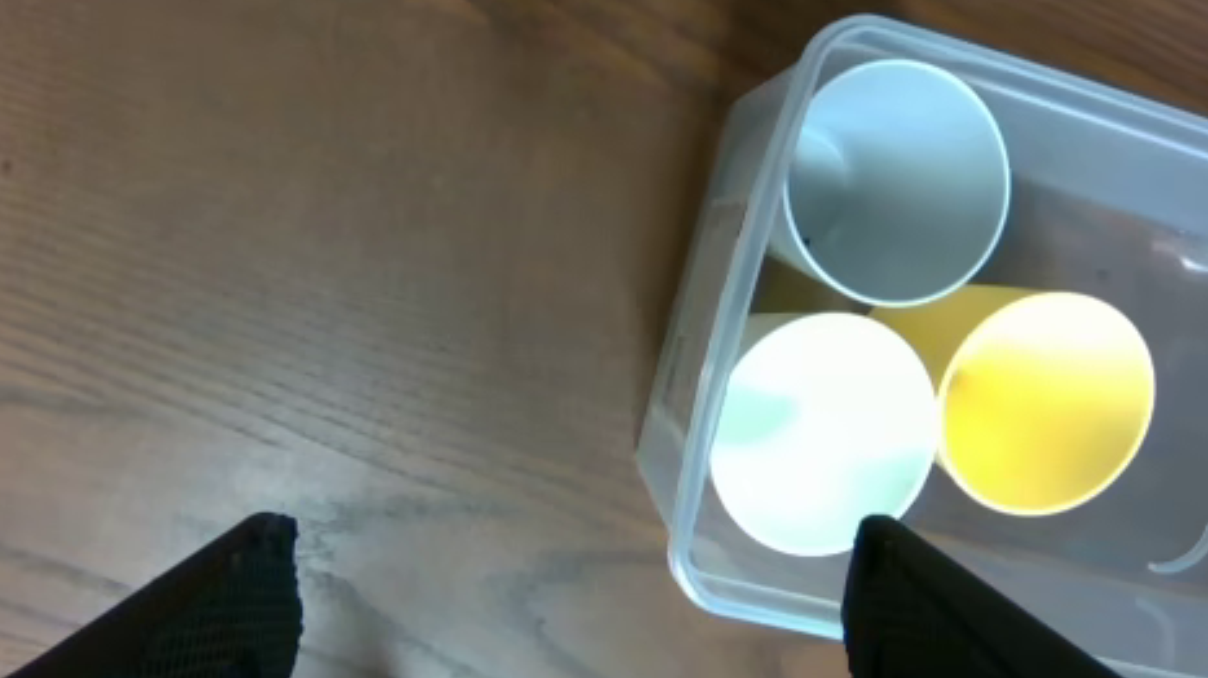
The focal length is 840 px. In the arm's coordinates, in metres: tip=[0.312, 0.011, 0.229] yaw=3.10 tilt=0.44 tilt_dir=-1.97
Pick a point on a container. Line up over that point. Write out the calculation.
Container: at (1201, 575)
Where the gripper would land: (461, 321)
Gap right in the picture ≈ 0.349 m
Gap up in the picture ≈ -0.124 m
Picture right, in the arm's axes = (cos(yaw), sin(yaw)) = (cos(3.10), sin(3.10)) = (-0.999, 0.042)
Picture up, in the arm's axes = (-sin(yaw), cos(yaw)) = (-0.042, -0.999)
Move = gap right · picture right + gap up · picture up = 0.349 · (-0.999, 0.042) + (-0.124) · (-0.042, -0.999) = (-0.343, 0.139) m
Target = tip + move = (0.312, 0.011) + (-0.343, 0.139) = (-0.031, 0.150) m
Distance to move = √((-0.343)² + 0.139²) = 0.370 m
Already lined up (within 0.02 m)? 0.370 ≥ 0.02, so no
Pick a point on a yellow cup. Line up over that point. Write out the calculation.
Yellow cup: at (1033, 355)
Where the gripper would land: (461, 321)
Gap right in the picture ≈ 0.192 m
Gap up in the picture ≈ -0.004 m
Picture right, in the arm's axes = (cos(yaw), sin(yaw)) = (cos(3.10), sin(3.10)) = (-0.999, 0.042)
Picture up, in the arm's axes = (-sin(yaw), cos(yaw)) = (-0.042, -0.999)
Move = gap right · picture right + gap up · picture up = 0.192 · (-0.999, 0.042) + (-0.004) · (-0.042, -0.999) = (-0.192, 0.012) m
Target = tip + move = (0.312, 0.011) + (-0.192, 0.012) = (0.120, 0.023) m
Distance to move = √((-0.192)² + 0.012²) = 0.192 m
Already lined up (within 0.02 m)? 0.192 ≥ 0.02, so no
